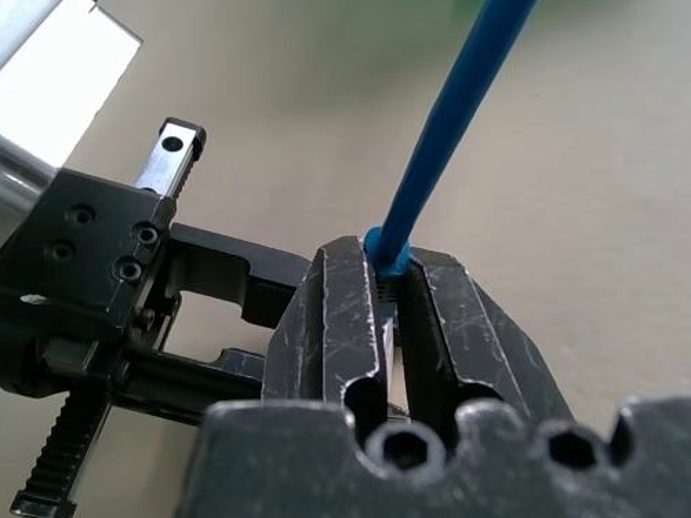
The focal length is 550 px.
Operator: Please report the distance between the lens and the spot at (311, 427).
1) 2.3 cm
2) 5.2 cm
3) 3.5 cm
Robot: 2
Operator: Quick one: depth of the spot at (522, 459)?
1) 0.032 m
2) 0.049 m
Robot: 2
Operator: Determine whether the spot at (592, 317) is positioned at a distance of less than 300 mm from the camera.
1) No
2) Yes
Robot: 2
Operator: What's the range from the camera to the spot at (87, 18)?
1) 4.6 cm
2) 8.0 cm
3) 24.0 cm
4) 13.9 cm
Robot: 2
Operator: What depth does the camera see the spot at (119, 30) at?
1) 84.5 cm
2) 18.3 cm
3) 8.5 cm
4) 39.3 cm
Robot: 3
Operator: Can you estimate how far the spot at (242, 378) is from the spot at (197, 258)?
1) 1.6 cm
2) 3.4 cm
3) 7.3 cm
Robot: 2
